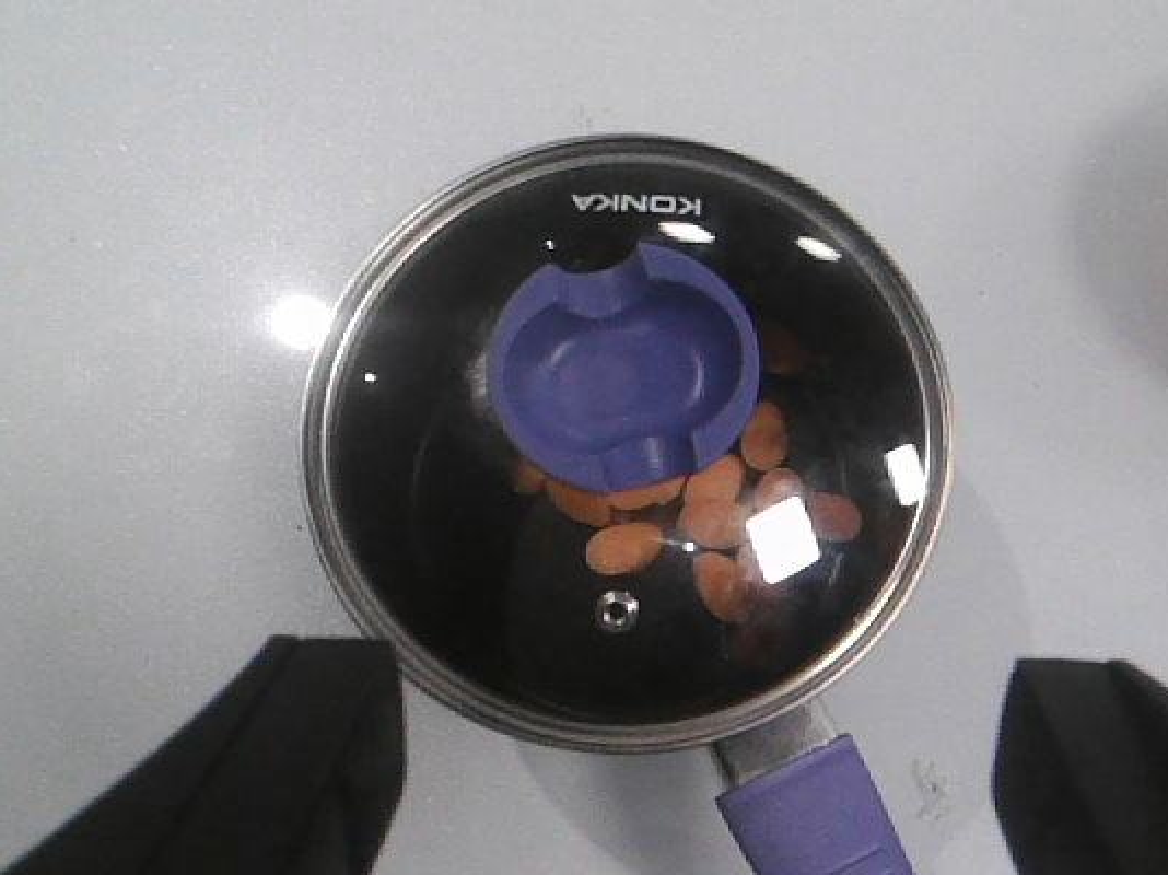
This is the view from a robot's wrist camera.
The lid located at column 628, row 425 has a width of 167 millimetres.
